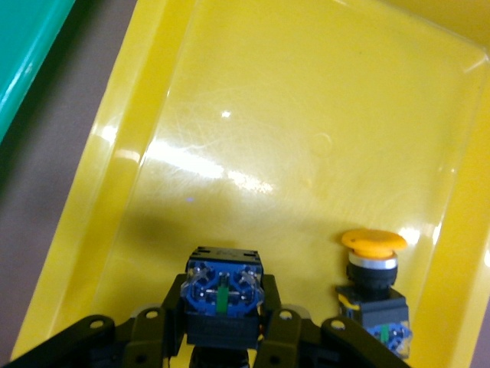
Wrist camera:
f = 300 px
Distance of the yellow tray at pixel (272,126) from the lens in millimetres? Digits only. -> 198
Measure the yellow-capped button at pixel (373,244) for me, longest side. Use millimetres. Digits only. -> 39
Work out how far the yellow-capped button at pixel (373,244) is from the camera's viewpoint. Use millimetres. Digits only. -> 182
